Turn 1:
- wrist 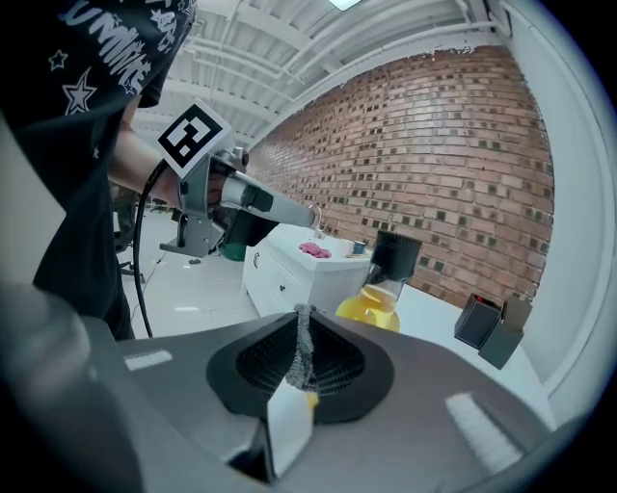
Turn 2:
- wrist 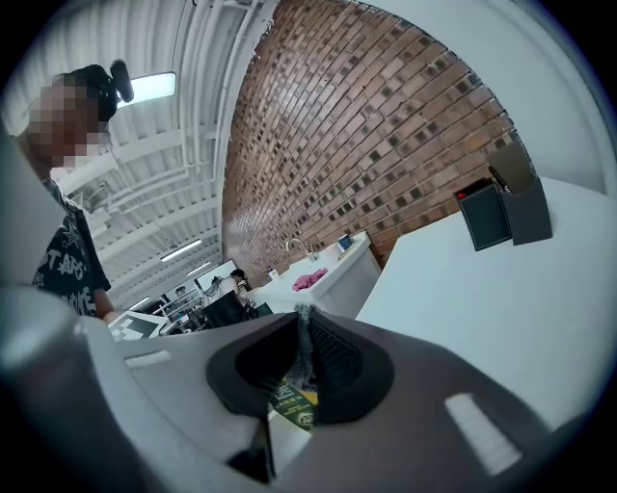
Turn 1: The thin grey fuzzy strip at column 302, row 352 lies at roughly 99 mm from the camera.
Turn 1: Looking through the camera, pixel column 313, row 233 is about 1208 mm away.
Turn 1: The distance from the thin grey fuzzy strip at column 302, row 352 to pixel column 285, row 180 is 1869 mm.
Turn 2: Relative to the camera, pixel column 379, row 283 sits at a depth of 372 mm.
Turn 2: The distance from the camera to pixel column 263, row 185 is 1271 mm.
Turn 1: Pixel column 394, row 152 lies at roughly 723 mm from the camera.
